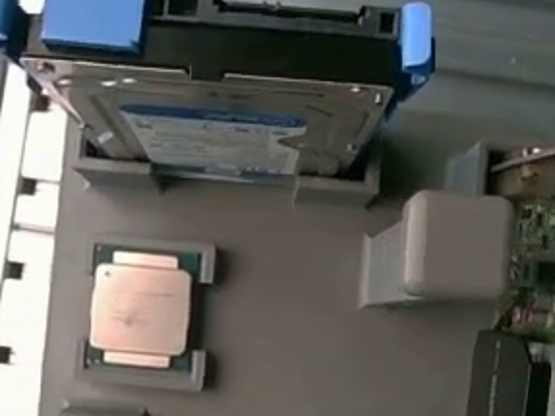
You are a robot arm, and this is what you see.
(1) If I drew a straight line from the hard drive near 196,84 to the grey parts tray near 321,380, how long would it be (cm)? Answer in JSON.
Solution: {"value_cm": 17.4}
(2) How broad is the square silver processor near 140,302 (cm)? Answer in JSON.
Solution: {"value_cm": 4.3}
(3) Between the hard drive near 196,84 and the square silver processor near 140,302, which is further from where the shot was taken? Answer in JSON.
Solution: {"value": "square silver processor"}
